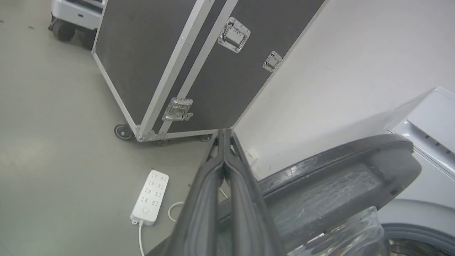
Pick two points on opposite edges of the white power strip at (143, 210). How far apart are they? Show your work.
Physical size ≈ 10.0 cm
Edge pixels: (133, 207), (157, 216)
Size in pixels = √((157 - 133)² + (216 - 207)²) = 26 px
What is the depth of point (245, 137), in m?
1.283
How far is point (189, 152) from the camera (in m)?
1.163
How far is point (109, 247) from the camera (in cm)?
55.6
